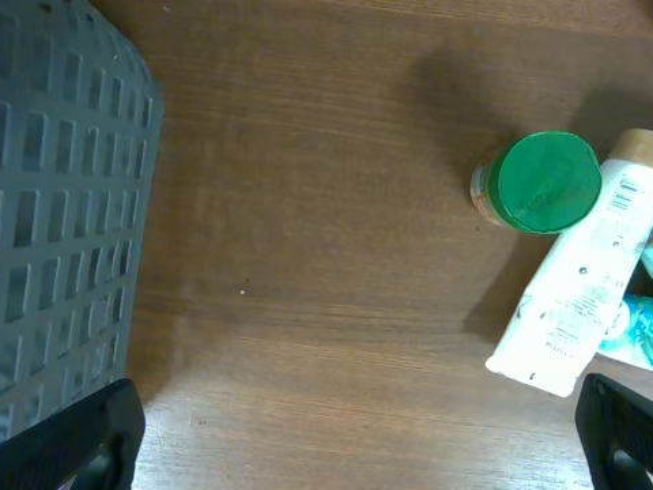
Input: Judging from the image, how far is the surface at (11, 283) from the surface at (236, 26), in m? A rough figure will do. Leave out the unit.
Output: 0.26
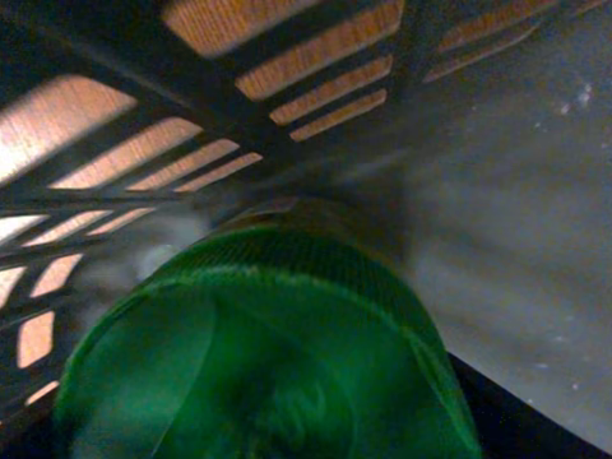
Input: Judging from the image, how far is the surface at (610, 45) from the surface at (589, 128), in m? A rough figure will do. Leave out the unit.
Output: 0.02
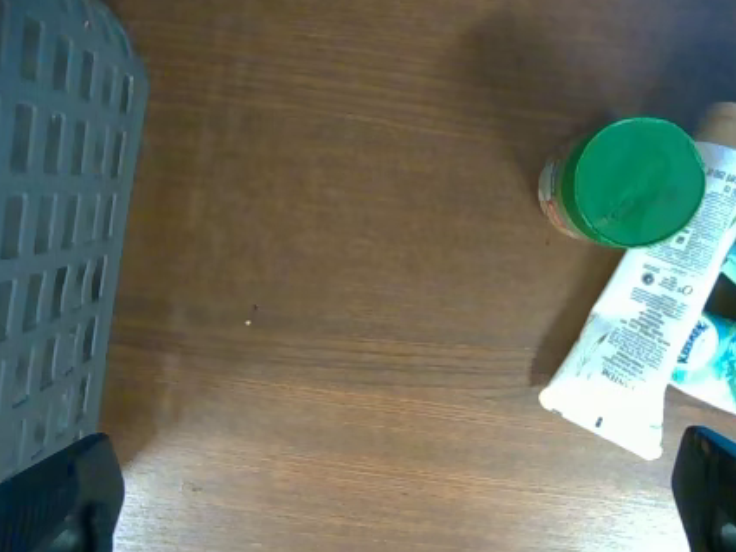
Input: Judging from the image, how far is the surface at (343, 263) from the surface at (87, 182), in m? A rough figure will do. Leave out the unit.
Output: 0.15
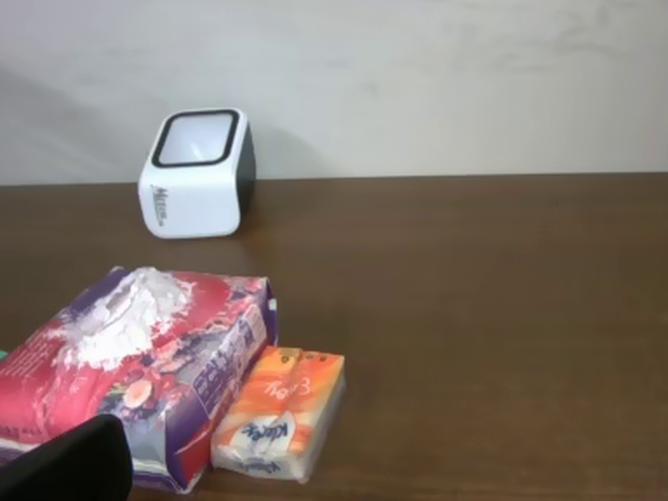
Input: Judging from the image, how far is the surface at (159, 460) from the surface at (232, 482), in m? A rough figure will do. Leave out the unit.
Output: 0.04
